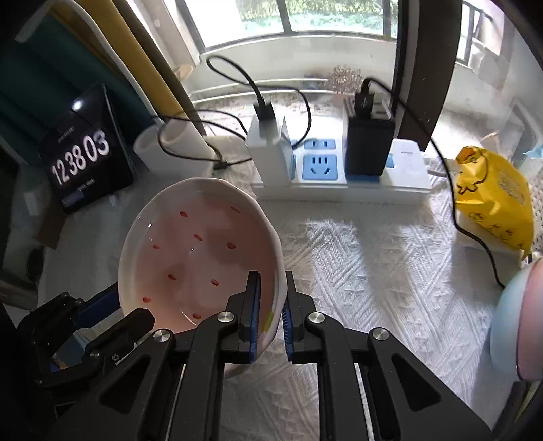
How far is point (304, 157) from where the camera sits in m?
0.202

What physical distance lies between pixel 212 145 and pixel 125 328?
24.3cm

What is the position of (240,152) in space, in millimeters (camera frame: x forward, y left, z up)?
(251, 36, 87)

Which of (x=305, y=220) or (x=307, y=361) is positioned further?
(x=305, y=220)

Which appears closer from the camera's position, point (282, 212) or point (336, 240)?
point (336, 240)

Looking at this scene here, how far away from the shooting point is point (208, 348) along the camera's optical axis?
0.198ft

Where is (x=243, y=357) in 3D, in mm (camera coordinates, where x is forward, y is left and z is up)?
(63, 9, -49)

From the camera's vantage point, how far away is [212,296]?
147mm

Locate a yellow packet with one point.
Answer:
(492, 207)

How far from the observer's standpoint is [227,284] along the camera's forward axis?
0.148 metres

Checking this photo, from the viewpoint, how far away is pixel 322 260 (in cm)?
17.9

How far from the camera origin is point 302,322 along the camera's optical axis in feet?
0.252

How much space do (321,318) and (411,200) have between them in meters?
0.166

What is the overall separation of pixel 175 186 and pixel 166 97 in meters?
0.188

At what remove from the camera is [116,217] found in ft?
0.854

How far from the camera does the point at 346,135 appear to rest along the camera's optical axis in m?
0.146

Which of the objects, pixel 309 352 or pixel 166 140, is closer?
pixel 309 352

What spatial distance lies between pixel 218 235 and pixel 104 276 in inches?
8.74
